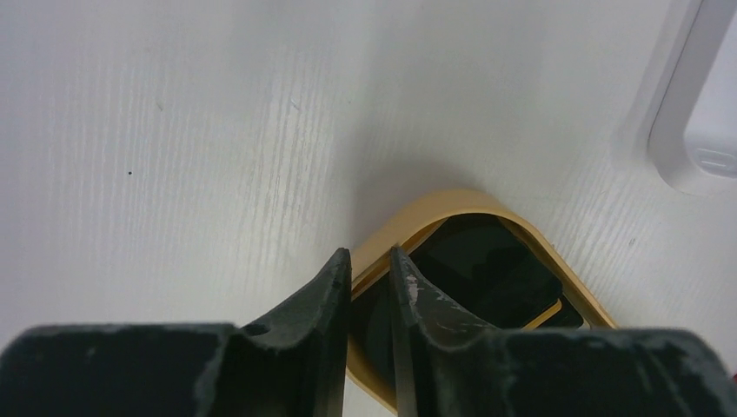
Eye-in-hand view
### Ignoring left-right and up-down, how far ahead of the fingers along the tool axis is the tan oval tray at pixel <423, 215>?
2.6 cm

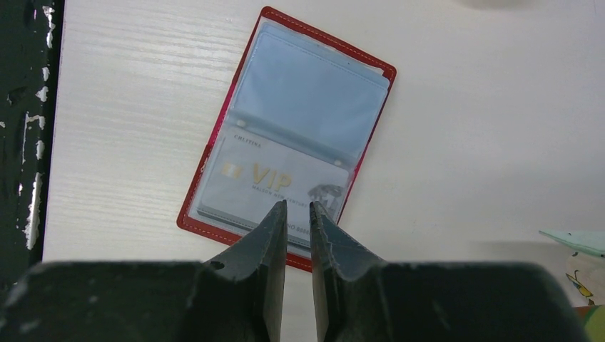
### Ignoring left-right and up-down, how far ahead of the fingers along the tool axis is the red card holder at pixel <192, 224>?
1.8 cm

